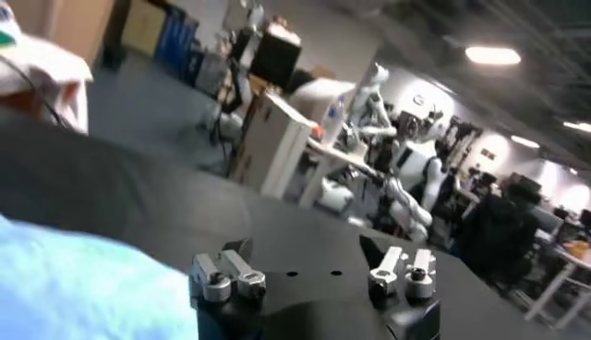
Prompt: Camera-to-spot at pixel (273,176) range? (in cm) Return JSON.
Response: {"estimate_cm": 146.3}

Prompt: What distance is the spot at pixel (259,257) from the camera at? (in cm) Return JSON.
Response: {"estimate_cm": 45.9}

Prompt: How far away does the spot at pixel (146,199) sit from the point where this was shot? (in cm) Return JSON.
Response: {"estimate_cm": 48.0}

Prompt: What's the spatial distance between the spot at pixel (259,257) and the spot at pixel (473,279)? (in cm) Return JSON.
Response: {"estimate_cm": 60.6}

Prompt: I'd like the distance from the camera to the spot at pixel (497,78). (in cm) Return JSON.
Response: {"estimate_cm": 507.1}

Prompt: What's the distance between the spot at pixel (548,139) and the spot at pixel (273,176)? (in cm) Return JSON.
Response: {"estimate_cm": 579.8}

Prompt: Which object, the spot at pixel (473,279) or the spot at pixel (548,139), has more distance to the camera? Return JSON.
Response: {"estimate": "spot at pixel (548,139)"}

